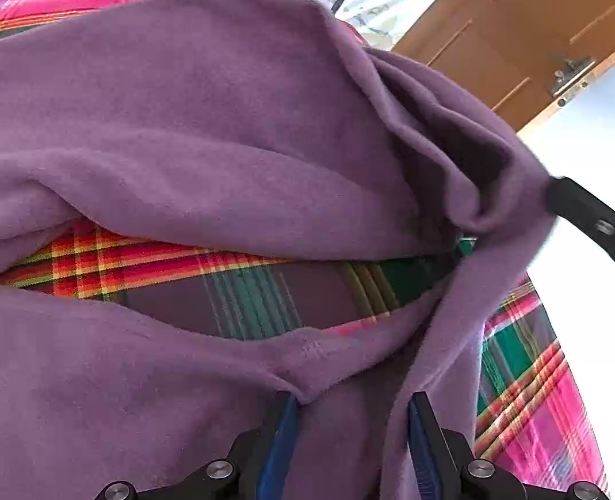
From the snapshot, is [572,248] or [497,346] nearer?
[497,346]

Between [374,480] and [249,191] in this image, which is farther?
[249,191]

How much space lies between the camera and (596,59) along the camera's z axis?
62.1cm

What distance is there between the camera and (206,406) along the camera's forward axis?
113mm

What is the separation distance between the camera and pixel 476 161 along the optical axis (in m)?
0.166

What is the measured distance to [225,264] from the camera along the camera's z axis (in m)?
0.155

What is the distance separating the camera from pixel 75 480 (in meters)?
0.078

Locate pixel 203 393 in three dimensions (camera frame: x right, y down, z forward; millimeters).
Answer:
(-38, 49, 114)

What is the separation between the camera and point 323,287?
0.557 ft

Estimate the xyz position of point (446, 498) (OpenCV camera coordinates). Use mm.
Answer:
(29, 54, 59)

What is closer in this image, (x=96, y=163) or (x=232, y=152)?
(x=96, y=163)

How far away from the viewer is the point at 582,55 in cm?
66.4

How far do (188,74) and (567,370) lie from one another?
14.48 inches

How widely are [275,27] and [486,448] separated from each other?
0.878 ft

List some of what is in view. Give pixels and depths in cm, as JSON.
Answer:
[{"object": "purple fleece garment", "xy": [157, 144], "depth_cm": 14.4}]

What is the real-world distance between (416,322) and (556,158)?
1.249 m

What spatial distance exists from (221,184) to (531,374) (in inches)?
9.69

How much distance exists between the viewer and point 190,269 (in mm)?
146
